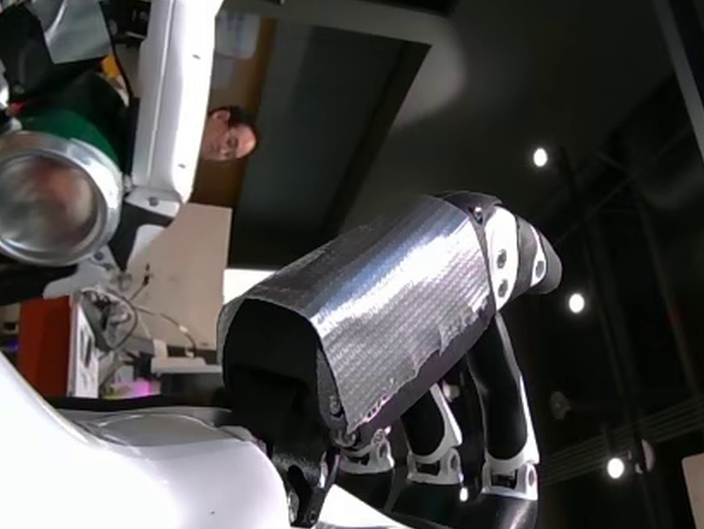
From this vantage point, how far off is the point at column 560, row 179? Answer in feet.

15.0 feet

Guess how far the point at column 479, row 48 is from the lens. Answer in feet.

11.8 feet

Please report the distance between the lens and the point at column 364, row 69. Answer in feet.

13.0 feet

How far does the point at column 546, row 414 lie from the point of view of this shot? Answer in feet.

15.7 feet

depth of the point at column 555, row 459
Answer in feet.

15.3 feet

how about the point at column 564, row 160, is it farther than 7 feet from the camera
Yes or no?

yes

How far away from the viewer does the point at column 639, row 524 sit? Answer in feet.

12.4 feet

